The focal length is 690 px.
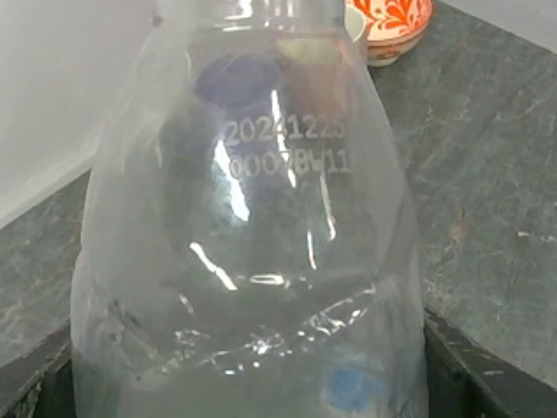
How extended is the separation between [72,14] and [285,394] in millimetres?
650

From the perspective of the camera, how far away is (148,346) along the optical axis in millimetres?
88

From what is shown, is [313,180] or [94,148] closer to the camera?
[313,180]

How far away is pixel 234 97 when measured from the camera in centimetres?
8.9

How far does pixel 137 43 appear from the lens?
739 millimetres

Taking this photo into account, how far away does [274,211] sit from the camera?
0.090 meters

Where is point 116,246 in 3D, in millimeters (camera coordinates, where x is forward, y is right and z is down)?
(92, -22, 5)

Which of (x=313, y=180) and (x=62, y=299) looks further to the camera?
(x=62, y=299)

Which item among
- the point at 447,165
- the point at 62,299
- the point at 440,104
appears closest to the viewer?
the point at 62,299

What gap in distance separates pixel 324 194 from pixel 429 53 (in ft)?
2.421

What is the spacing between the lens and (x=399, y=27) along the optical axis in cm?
79.3

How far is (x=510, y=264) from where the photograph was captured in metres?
0.593

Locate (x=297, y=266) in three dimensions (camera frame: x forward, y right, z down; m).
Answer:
(0.089, 0.002, 0.007)

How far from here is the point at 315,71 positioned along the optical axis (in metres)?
0.092

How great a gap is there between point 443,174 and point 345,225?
597 mm

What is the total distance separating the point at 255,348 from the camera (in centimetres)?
8.7

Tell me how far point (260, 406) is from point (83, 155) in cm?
69.9

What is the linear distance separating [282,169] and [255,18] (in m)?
0.020

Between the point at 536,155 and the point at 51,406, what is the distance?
2.115 feet

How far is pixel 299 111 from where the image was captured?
0.091 m

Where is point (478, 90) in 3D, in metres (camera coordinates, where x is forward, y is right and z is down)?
(0.741, 0.214, -0.126)

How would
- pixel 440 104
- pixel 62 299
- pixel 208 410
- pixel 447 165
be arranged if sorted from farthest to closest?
1. pixel 440 104
2. pixel 447 165
3. pixel 62 299
4. pixel 208 410

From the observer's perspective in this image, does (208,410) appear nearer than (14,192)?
Yes
